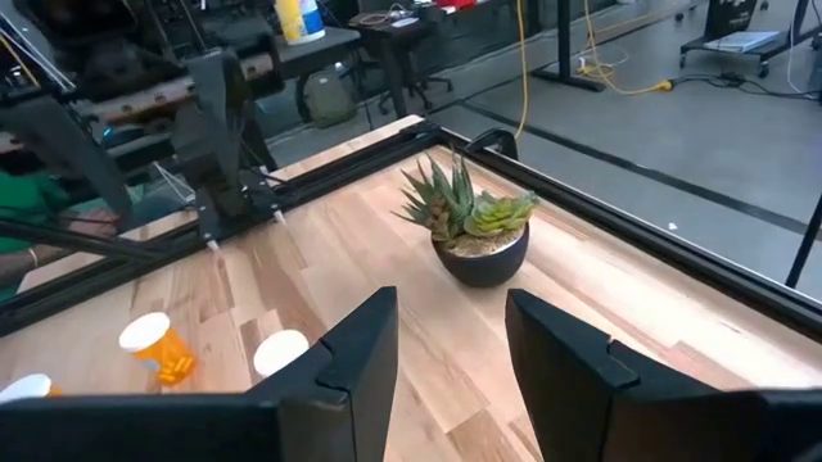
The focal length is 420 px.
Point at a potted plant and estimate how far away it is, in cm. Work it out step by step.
Position in the image: (475, 223)
Edges: (403, 191), (525, 251)
Span in pixels = √((525 - 403)² + (251 - 191)²) = 136 px
True span ≈ 14.3 cm
Distance = focal length · true span / span in pixels = 420 · 14.3 / 136 = 44.2 cm
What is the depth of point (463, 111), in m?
3.256
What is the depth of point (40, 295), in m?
0.599
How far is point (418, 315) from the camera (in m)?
0.435
